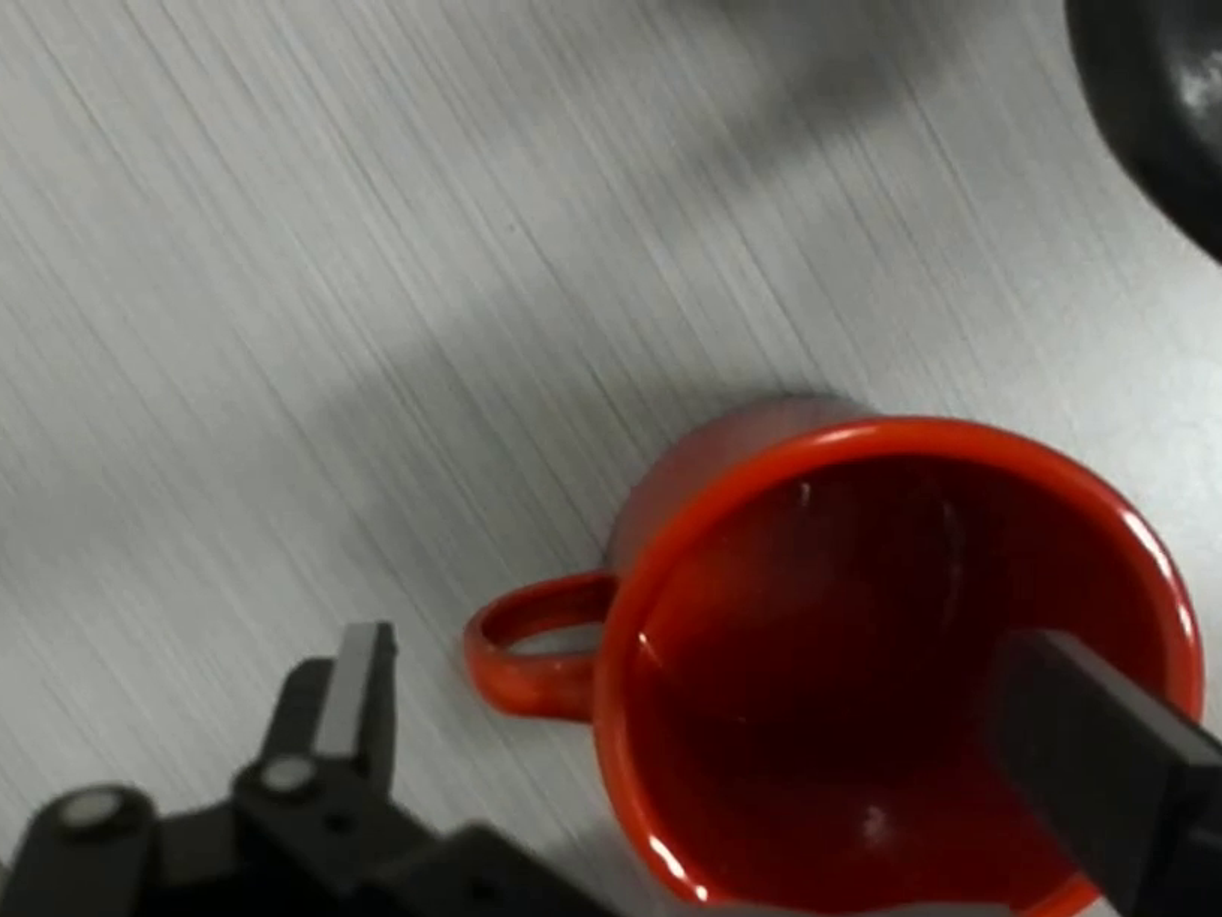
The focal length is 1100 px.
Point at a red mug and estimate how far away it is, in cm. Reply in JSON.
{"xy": [845, 541], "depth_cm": 24.1}
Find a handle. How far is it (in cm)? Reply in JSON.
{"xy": [1171, 54], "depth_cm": 12.0}
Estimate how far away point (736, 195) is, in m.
0.229
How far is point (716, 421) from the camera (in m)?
0.236
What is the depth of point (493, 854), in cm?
9.6
